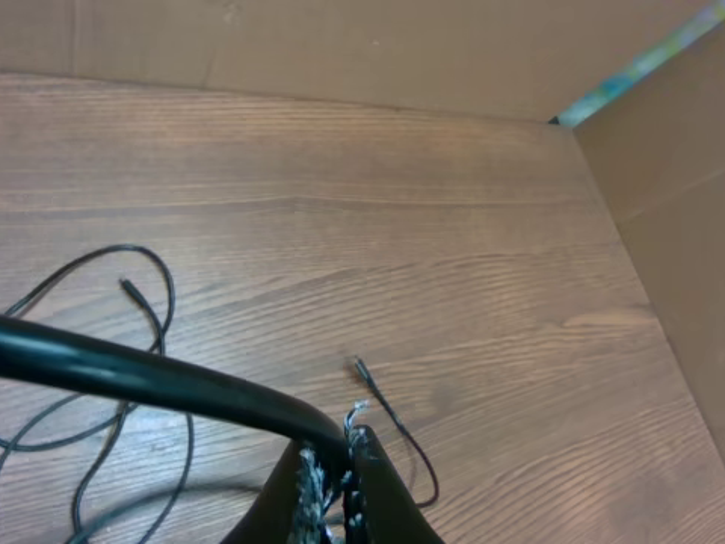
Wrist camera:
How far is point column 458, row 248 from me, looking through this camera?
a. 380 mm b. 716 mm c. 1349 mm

b.

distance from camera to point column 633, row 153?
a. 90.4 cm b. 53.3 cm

a.

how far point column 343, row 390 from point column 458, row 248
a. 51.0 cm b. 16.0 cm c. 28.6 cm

c.

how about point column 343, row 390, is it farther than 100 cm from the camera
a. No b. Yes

a.

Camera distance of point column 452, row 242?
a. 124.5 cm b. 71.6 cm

b.

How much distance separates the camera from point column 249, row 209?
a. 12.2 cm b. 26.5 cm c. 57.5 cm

c.

